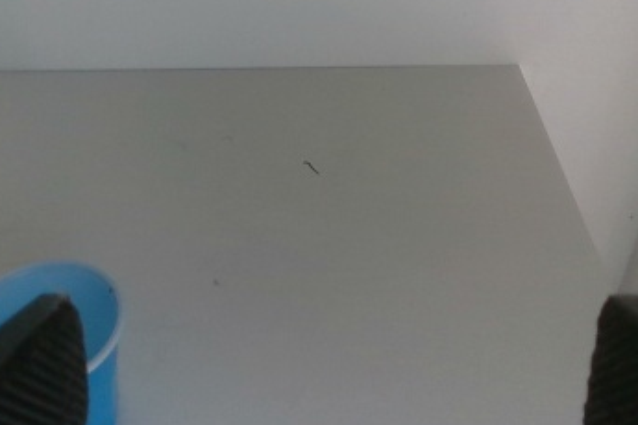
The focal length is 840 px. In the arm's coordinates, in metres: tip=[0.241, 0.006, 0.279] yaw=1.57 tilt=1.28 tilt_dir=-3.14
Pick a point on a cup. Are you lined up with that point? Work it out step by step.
Cup: pixel (102, 401)
Where the gripper would land if lowered straight down: below the image
Error right in the image ~ -0.098 m
Error up in the image ~ 0.155 m
Image right, in the arm's axes = (cos(yaw), sin(yaw)) = (cos(1.57), sin(1.57)) = (0.001, 1.000)
Image up, in the arm's axes = (-sin(yaw), cos(yaw)) = (-1.000, 0.001)
Move = error right * image right + error up * image up = -0.098 * (0.001, 1.000) + 0.155 * (-1.000, 0.001) = (-0.155, -0.098) m
Goal = tip + move = (0.241, 0.006) + (-0.155, -0.098) = (0.086, -0.092) m
Distance to move = sqrt((-0.155)**2 + (-0.098)**2) = 0.183 m
Lined up (within 0.02 m)? 0.183 >= 0.02, so no
